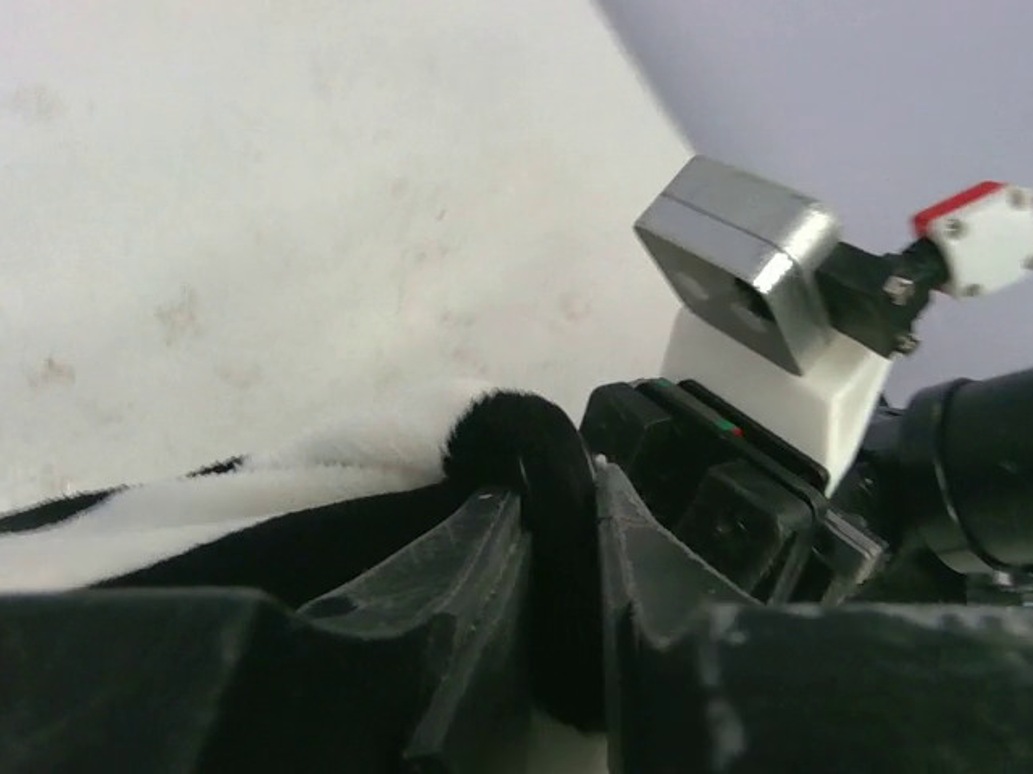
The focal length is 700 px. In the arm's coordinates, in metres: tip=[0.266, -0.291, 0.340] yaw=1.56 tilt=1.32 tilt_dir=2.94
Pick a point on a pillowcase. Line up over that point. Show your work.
Pillowcase: at (310, 540)
Where the gripper would land: (251, 590)
Offset right in the picture ≈ -0.045 m, ignoring height (the point only appears right of the landing spot because of the viewpoint)
Offset up in the picture ≈ -0.016 m, ignoring height (the point only appears above the landing spot because of the viewpoint)
Picture right, in the arm's axes = (cos(yaw), sin(yaw)) = (cos(1.56), sin(1.56)) = (0.011, 1.000)
Picture up, in the arm's axes = (-sin(yaw), cos(yaw)) = (-1.000, 0.011)
Move = offset right × picture right + offset up × picture up = -0.045 × (0.011, 1.000) + (-0.016) × (-1.000, 0.011) = (0.016, -0.045) m
New position = tip + move = (0.266, -0.291) + (0.016, -0.045) = (0.282, -0.336) m
Length of the move = √(0.016² + (-0.045)²) = 0.048 m
Lined up already (within 0.02 m)? 0.048 ≥ 0.02, so no
